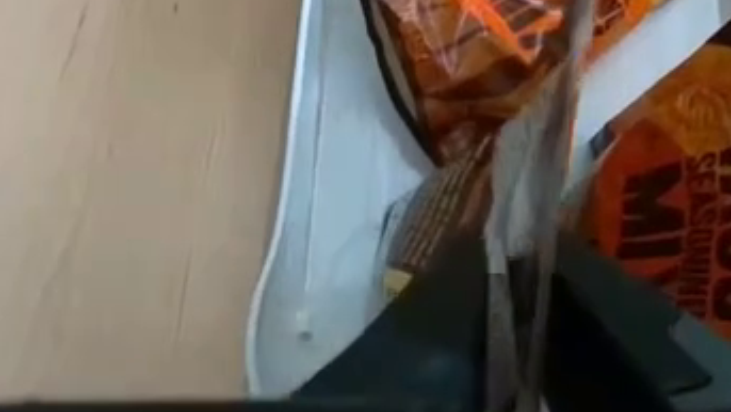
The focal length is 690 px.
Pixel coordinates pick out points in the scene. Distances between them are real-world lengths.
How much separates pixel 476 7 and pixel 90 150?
0.108m

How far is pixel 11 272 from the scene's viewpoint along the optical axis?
18.2cm

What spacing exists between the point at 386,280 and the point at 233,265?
41 mm

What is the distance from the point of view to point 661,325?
0.070 m

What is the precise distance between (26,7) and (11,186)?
0.051 m

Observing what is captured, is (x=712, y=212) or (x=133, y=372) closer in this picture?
(x=712, y=212)

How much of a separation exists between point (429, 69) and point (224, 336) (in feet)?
0.280

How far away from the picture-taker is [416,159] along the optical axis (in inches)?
7.60

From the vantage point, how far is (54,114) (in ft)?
0.624

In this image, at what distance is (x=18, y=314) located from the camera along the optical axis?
181mm

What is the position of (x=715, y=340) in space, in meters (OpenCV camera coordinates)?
(0.035, 0.013, 0.067)

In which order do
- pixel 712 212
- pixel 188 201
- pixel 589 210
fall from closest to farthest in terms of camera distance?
1. pixel 712 212
2. pixel 589 210
3. pixel 188 201

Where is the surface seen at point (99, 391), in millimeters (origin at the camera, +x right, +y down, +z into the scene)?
(-64, 45, 179)

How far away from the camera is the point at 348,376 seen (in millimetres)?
63

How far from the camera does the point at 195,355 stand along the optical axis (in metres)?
0.182

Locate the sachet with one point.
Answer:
(538,197)

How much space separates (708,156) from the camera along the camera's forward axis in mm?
125

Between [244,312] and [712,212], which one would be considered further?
[244,312]
